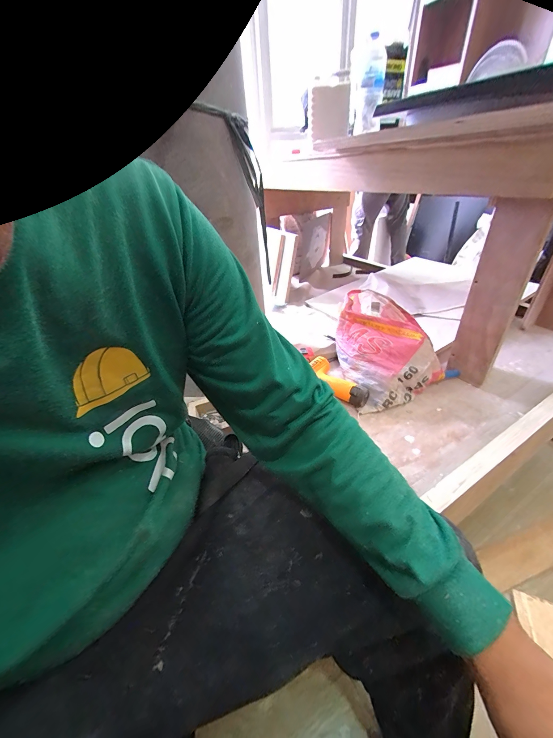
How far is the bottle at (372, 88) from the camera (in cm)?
85.5
